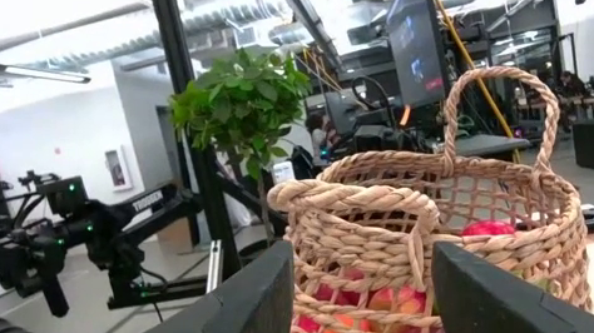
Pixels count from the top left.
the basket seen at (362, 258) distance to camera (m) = 0.22
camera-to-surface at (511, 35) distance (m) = 5.29
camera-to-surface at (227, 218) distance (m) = 0.80
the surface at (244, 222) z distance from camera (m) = 0.82
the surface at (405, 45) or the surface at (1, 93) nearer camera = surface at (405, 45)
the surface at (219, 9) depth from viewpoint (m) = 5.13
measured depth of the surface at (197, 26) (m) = 5.22
